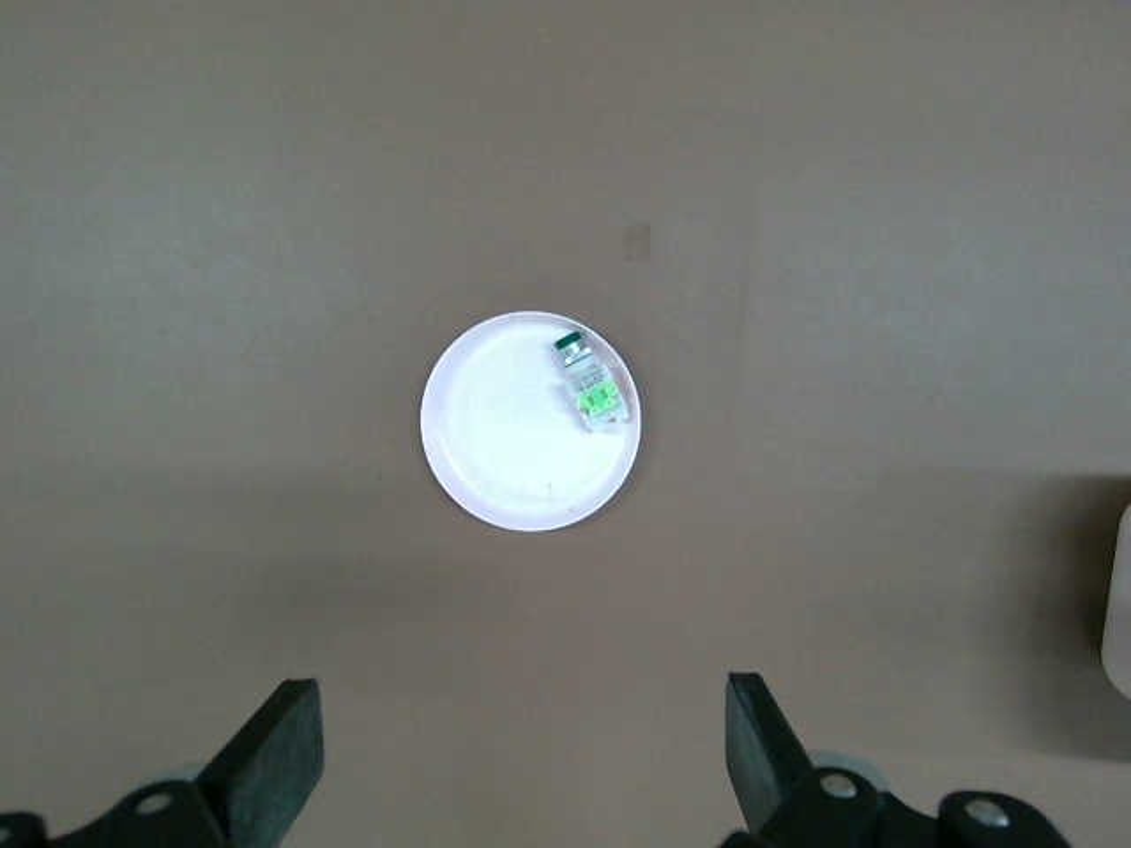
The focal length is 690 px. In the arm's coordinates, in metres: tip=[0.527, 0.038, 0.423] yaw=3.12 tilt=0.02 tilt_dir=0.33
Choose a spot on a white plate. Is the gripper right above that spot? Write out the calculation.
White plate: pixel (516, 458)
Spot straight below the gripper: (570, 456)
Gap right in the picture ~ -0.046 m
Gap up in the picture ~ -0.001 m
Picture right, in the arm's axes = (cos(yaw), sin(yaw)) = (cos(3.12), sin(3.12)) = (-1.000, 0.022)
Picture up, in the arm's axes = (-sin(yaw), cos(yaw)) = (-0.022, -1.000)
Move = gap right * picture right + gap up * picture up = -0.046 * (-1.000, 0.022) + (-0.001) * (-0.022, -1.000) = (0.046, 0.000) m
Goal = tip + move = (0.527, 0.038) + (0.046, 0.000) = (0.573, 0.038) m
Distance to move = sqrt(0.046**2 + 0.000**2) = 0.046 m
Lined up (within 0.02 m)? 0.046 >= 0.02, so no
